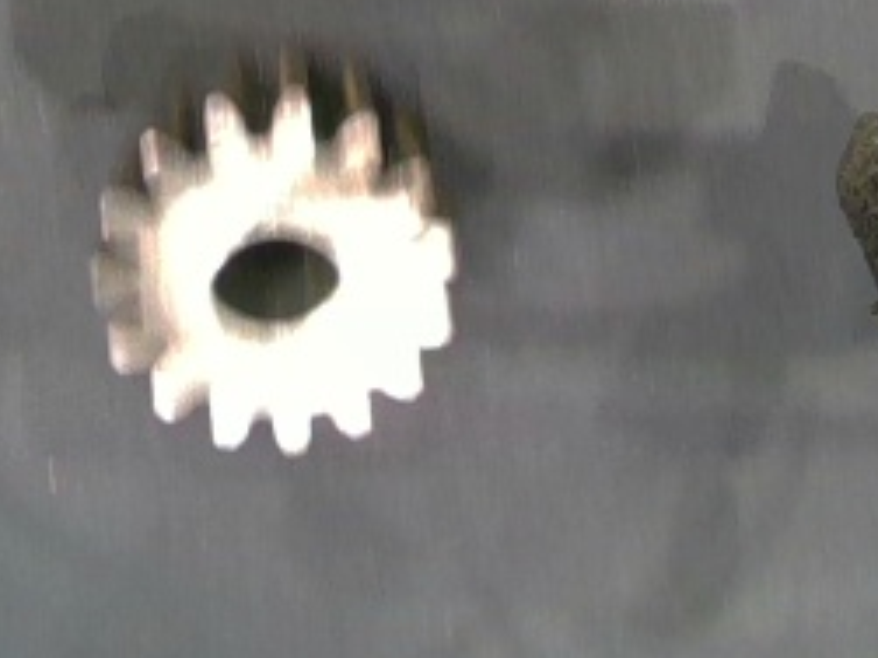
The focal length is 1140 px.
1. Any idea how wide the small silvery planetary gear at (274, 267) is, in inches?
1.5 inches.
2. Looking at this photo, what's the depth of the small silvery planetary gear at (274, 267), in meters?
0.138 meters.
